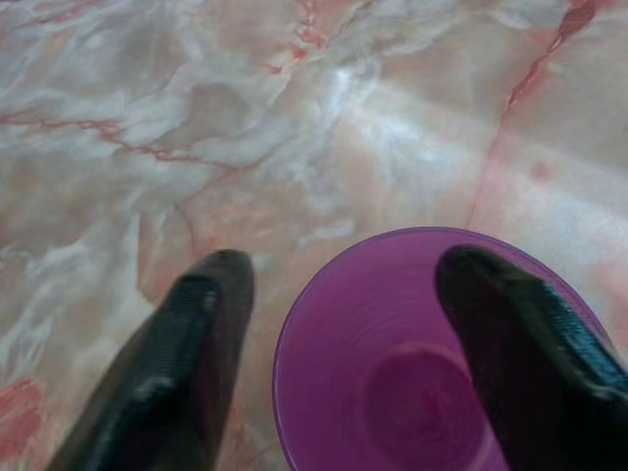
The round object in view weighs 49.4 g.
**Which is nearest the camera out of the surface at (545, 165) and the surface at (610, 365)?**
surface at (610, 365)

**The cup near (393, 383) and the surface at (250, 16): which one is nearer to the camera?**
cup near (393, 383)

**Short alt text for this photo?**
Gripper reaching over a marbled surface

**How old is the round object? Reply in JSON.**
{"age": null, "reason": "can't tell from the photo"}

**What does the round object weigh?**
49.4 g

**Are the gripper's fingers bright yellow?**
No, they're dark, nearly black.

